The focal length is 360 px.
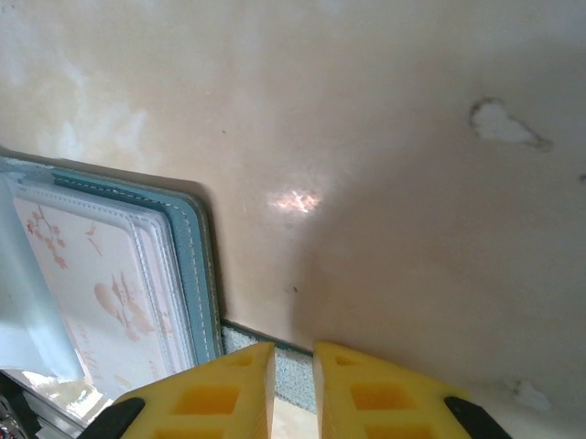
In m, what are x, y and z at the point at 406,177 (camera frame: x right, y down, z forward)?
(0.020, -0.008, 0.063)

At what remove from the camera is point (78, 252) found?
0.110 metres

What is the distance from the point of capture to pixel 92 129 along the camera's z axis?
0.097 meters

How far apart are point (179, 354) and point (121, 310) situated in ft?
0.076

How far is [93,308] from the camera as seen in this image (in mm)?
121

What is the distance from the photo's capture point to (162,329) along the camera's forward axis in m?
0.107

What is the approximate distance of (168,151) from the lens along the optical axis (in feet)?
0.286

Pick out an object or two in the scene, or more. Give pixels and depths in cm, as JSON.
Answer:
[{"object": "table", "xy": [412, 229], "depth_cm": 6.7}]

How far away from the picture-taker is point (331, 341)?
8.9 cm

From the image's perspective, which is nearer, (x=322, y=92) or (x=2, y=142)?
(x=322, y=92)

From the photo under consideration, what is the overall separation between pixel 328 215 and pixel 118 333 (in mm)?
89

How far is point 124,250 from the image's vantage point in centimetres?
9.8

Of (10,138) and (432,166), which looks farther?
(10,138)

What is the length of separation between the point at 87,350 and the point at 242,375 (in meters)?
0.099

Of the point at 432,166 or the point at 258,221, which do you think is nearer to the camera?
the point at 432,166

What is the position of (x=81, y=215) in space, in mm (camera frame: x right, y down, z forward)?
(-60, -2, 101)

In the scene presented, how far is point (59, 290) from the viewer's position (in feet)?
0.419

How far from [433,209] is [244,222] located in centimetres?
4.3
